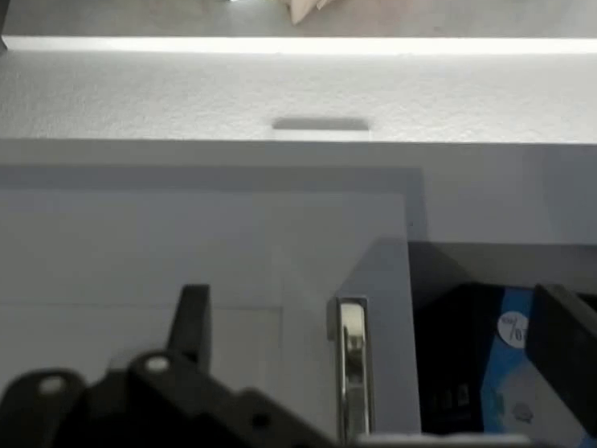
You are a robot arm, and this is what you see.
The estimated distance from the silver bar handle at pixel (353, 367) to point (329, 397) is 2.3 cm.
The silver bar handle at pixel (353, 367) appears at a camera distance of 21.9 cm.
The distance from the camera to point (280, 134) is 68.2 cm.
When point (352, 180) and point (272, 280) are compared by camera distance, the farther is point (352, 180).
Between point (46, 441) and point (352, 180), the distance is 22.7 cm.
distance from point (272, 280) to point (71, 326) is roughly 8.9 cm
